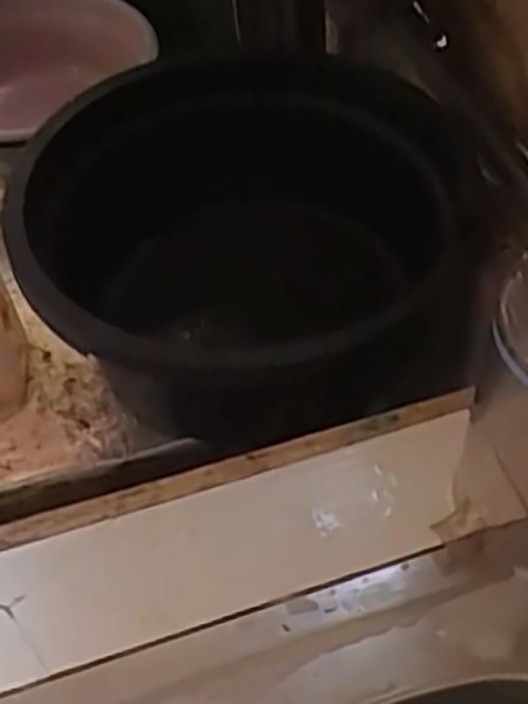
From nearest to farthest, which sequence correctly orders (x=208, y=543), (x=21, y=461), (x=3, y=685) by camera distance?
1. (x=3, y=685)
2. (x=208, y=543)
3. (x=21, y=461)

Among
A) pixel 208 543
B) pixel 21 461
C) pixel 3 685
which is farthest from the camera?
pixel 21 461

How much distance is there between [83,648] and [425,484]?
0.241m

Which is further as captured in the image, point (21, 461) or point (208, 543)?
point (21, 461)

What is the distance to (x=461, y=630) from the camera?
523 millimetres

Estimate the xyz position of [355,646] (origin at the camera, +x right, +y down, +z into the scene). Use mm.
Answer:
(56, 180, 525)

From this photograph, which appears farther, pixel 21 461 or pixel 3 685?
pixel 21 461

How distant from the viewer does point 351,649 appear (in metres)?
0.525

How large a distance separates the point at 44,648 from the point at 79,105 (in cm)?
55.9

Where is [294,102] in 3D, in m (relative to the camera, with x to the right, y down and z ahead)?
(0.034, -0.268, 0.926)

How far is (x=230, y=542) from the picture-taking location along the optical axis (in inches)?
22.68

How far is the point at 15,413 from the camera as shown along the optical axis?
2.933 feet

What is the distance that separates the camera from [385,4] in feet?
3.327

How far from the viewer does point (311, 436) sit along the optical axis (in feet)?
2.051

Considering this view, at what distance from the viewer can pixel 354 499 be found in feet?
1.919

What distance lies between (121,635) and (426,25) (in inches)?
30.25

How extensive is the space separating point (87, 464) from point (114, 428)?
0.141ft

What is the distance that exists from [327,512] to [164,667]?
14.1 centimetres

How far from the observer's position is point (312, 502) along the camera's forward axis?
587mm

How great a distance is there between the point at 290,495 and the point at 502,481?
0.471ft

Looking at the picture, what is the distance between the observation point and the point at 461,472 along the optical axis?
0.569m

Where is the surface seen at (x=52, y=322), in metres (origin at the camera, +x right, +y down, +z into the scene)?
(-0.171, -0.024, 0.717)
